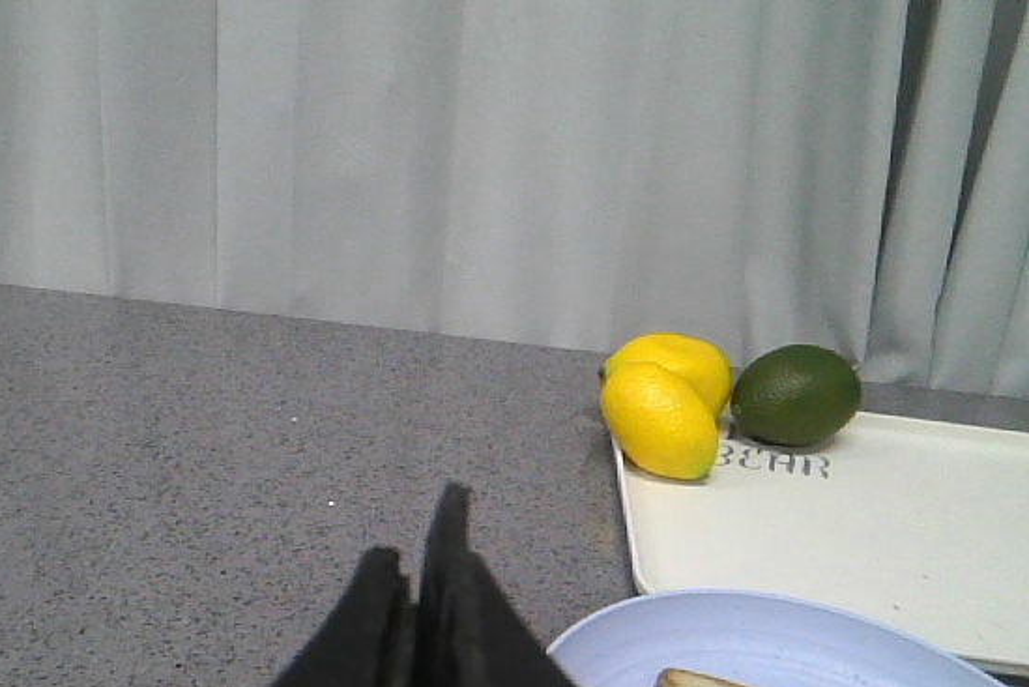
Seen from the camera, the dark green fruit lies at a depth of 0.586 metres.
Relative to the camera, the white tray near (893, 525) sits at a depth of 0.539 metres.
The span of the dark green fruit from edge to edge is 0.080 metres.
